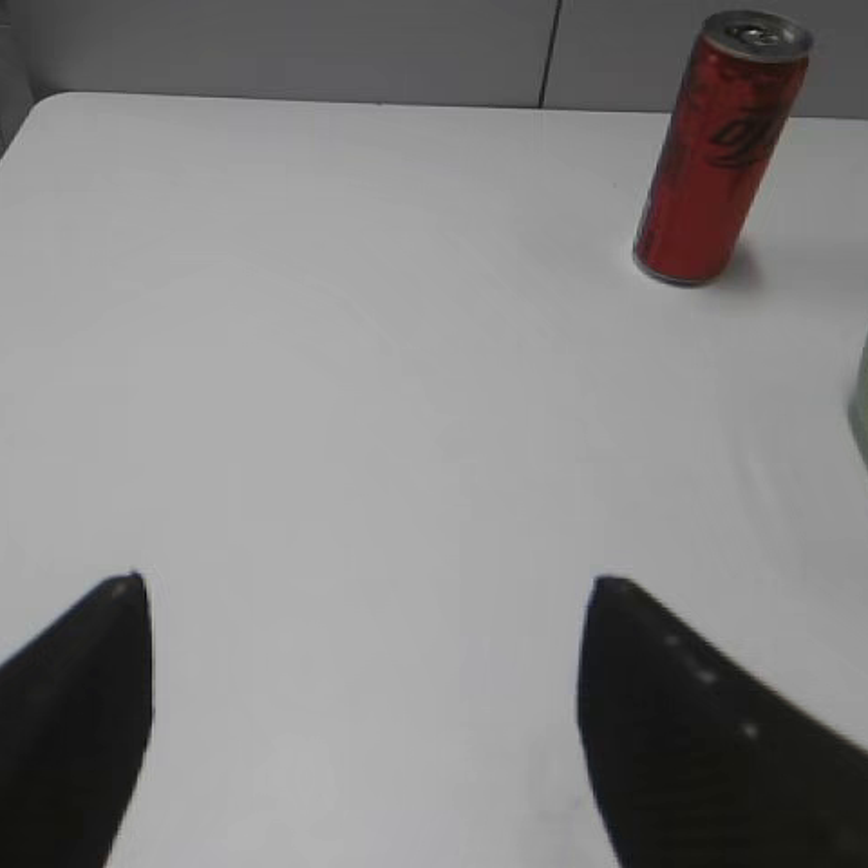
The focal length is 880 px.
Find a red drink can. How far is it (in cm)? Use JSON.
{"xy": [751, 55], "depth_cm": 43.2}
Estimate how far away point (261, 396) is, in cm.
47.8
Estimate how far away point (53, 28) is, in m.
0.66
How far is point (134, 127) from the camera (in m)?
0.66
